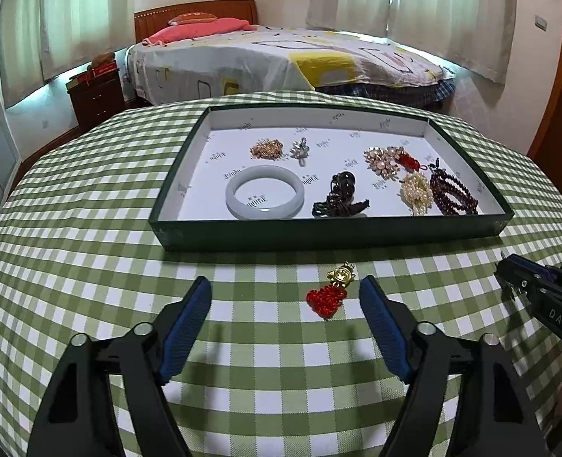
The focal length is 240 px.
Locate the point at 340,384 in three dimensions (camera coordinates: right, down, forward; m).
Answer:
(0.034, 0.090, 0.116)

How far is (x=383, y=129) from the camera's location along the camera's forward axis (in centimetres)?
31.3

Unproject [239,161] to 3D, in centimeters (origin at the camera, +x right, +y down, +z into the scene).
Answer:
(-4.5, -7.2, 25.4)

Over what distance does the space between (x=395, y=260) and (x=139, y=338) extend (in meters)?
0.174

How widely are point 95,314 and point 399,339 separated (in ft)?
0.629

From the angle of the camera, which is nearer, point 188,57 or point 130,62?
point 188,57

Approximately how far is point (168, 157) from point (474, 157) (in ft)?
1.543

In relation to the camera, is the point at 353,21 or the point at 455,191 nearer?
the point at 455,191

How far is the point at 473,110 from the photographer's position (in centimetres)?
111.1

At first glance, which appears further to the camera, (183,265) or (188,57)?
(188,57)

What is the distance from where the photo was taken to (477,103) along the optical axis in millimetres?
1057

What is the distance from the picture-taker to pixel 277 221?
15.0 centimetres

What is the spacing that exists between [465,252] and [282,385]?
190 mm

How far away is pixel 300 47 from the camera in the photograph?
0.551 meters

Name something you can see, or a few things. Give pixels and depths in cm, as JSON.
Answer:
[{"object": "red-and-gold charm", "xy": [331, 293], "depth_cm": 14.9}]

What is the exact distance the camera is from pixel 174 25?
1375 millimetres

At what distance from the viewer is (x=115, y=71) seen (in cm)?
125.9

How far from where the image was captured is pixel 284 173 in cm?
22.8
